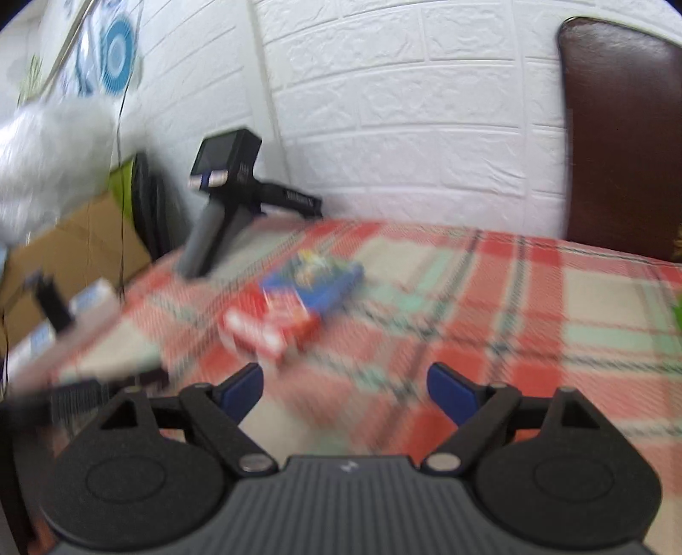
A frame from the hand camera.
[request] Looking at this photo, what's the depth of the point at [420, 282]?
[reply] Approximately 0.247 metres.
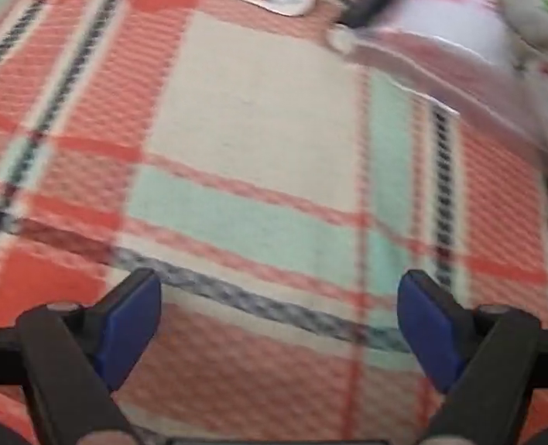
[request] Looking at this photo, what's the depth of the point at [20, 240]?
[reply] Approximately 0.167 metres.
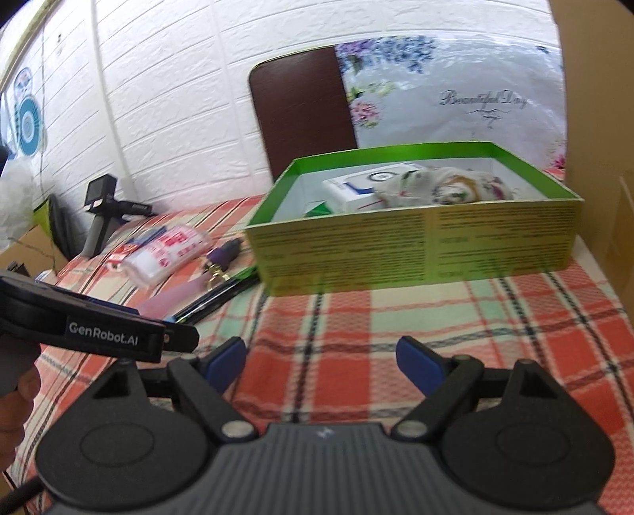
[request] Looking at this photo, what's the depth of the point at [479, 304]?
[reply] Approximately 0.191 metres.
